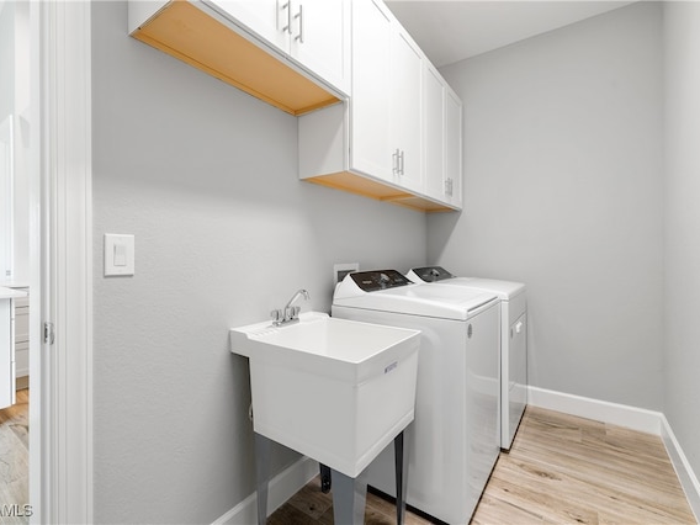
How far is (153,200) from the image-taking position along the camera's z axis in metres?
1.00

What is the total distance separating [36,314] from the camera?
0.85 m

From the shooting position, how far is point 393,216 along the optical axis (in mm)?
2358

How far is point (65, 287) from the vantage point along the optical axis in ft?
2.72

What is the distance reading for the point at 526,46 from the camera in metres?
2.42

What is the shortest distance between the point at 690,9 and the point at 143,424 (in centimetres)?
266

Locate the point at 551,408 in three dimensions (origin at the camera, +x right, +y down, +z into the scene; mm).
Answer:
(1364, 990, 2355)

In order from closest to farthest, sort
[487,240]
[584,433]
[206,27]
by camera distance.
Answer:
[206,27] → [584,433] → [487,240]

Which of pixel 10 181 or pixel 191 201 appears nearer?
pixel 191 201

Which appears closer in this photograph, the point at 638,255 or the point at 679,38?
the point at 679,38

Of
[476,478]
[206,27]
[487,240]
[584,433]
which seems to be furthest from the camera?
[487,240]

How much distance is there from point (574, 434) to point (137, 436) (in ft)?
7.46

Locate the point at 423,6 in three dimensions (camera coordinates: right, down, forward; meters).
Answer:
(0.44, -1.53, 2.06)

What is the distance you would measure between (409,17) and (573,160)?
4.60 feet

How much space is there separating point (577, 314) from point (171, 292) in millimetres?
2405

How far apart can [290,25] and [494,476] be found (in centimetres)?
205

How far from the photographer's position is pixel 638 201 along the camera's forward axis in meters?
2.11

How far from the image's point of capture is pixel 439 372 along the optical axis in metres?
1.33

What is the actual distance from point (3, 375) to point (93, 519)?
1.89m

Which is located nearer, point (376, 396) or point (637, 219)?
point (376, 396)

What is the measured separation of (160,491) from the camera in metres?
1.03

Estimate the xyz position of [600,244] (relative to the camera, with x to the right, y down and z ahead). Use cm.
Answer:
(159, -11, 221)

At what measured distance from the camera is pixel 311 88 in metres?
1.26
